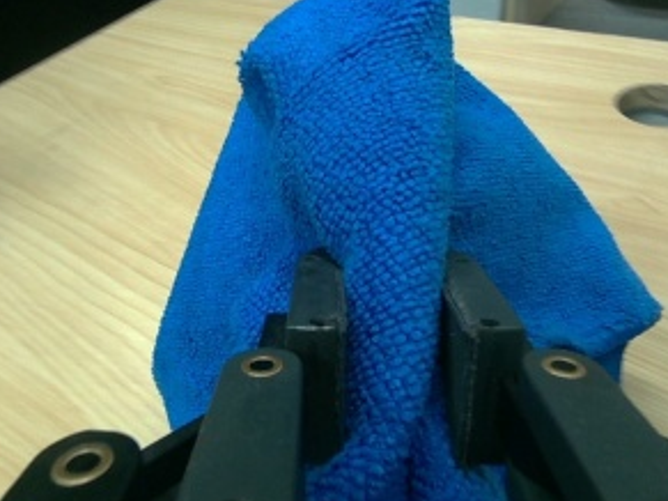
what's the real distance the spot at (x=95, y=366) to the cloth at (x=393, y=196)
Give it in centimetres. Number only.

21.1

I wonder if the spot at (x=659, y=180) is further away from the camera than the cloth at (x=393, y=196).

Yes

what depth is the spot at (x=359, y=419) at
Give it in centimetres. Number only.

8.0

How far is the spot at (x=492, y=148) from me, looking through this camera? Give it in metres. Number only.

0.128

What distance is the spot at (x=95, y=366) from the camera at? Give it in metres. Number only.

0.244

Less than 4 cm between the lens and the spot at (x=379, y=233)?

No

